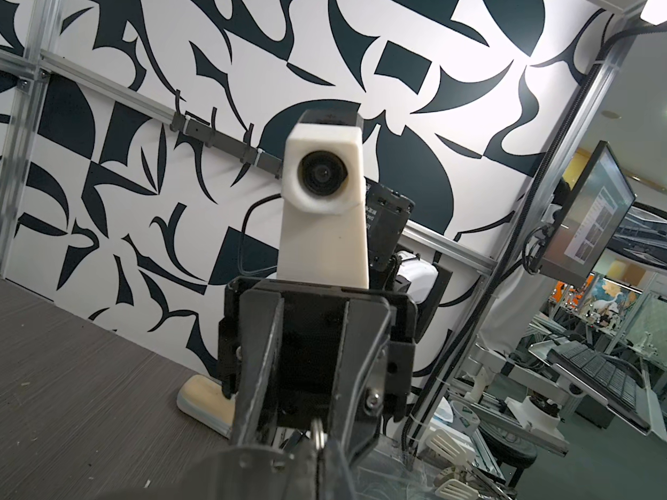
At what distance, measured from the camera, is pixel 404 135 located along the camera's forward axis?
730mm

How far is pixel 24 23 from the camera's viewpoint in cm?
67.6

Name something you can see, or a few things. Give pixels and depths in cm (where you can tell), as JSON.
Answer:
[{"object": "straight frame rails", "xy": [14, 139], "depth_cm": 72.6}, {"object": "keyring", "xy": [318, 435]}]

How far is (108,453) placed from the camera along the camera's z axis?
501mm

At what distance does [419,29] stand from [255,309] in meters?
0.713

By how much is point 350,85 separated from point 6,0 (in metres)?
0.645

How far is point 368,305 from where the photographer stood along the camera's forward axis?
164 millimetres

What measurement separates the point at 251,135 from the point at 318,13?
0.250 meters

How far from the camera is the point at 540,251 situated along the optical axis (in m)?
0.594

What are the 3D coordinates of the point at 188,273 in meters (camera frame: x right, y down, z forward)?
(-0.328, 0.050, 0.792)

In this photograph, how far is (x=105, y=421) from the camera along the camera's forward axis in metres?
0.542

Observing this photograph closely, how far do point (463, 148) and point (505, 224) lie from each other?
6.67 inches

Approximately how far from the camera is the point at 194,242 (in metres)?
0.780

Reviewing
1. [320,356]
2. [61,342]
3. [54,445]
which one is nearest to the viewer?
[320,356]

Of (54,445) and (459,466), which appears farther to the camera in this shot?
(459,466)

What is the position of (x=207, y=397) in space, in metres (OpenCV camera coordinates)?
(-0.231, 0.251, 0.636)

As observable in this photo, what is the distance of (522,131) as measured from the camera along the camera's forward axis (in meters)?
0.724

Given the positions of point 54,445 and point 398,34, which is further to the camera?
point 398,34
